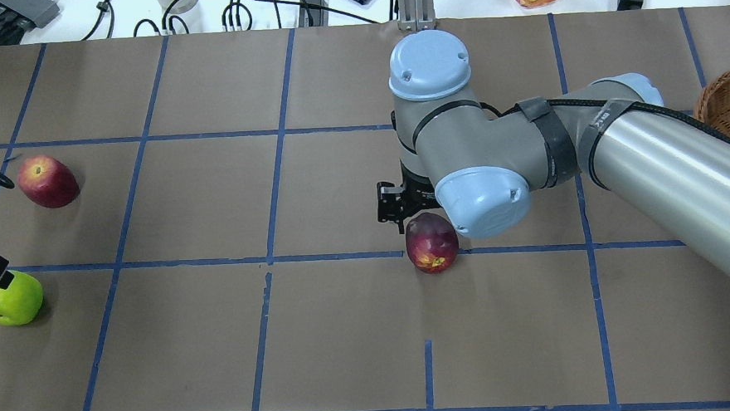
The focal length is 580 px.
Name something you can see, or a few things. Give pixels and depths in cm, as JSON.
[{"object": "aluminium frame post", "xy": [416, 8], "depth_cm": 102.5}]
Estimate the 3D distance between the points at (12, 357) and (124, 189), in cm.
30.1
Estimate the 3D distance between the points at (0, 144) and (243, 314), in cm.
57.7
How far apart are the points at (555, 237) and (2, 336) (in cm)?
84.3
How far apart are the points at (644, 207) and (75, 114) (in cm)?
100.8
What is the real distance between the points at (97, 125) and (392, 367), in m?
0.70
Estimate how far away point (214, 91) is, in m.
1.04
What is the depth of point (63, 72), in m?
1.08
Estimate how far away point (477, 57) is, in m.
1.04
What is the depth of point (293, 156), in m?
0.97
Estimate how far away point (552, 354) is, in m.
0.81
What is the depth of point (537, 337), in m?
0.82
